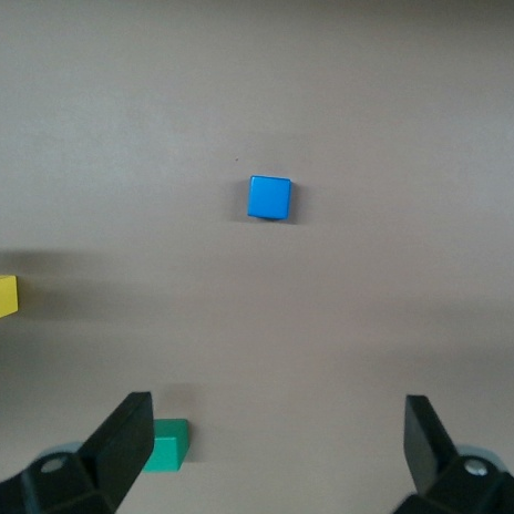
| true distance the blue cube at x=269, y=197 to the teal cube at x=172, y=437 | 13.4 inches. |
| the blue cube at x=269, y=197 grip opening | 1.9 inches. |
